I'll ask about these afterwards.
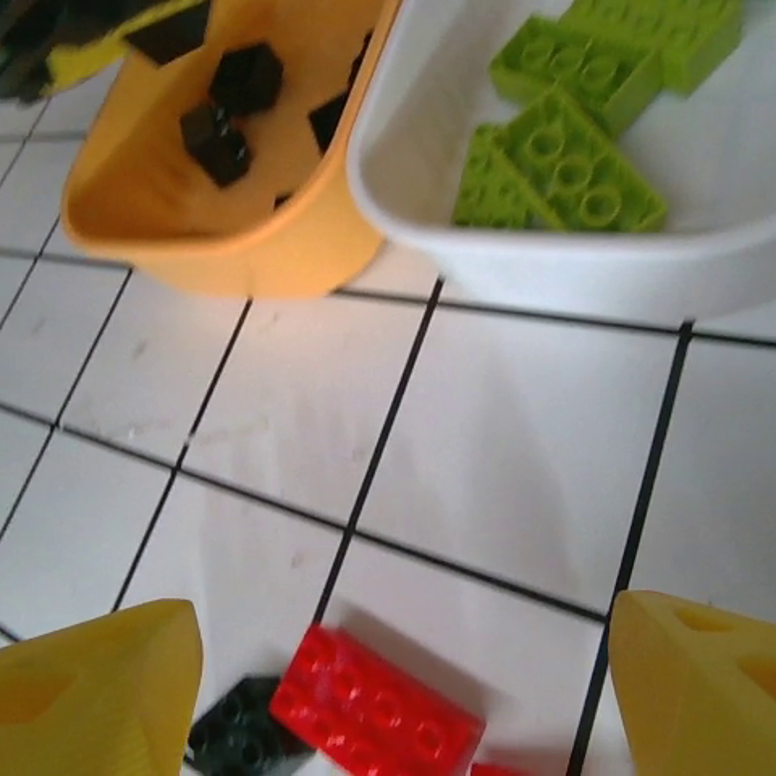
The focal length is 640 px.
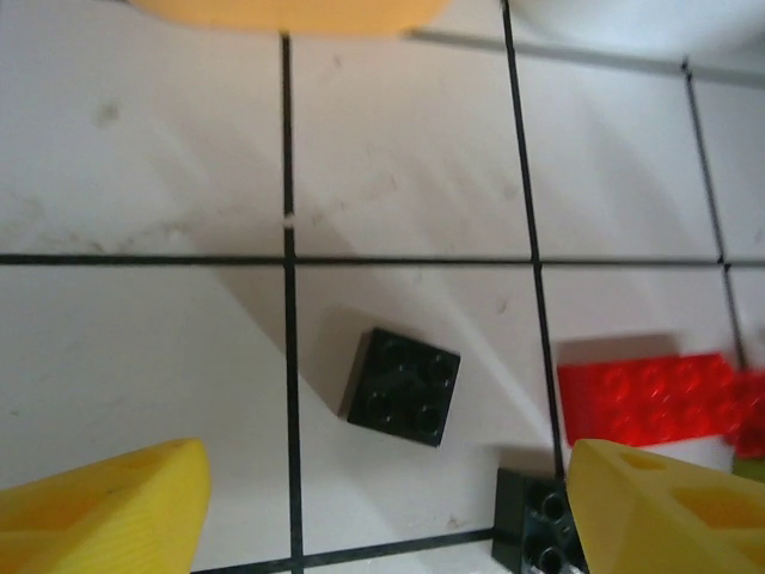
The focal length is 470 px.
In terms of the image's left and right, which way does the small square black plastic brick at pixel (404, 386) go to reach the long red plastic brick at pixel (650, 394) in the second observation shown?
Right.
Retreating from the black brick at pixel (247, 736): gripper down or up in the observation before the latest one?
Up.
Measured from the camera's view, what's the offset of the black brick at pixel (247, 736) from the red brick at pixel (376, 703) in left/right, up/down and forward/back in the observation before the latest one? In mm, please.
Left by 43 millimeters; down by 18 millimeters; forward by 15 millimeters.
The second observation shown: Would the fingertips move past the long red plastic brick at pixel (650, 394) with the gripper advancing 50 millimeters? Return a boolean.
False
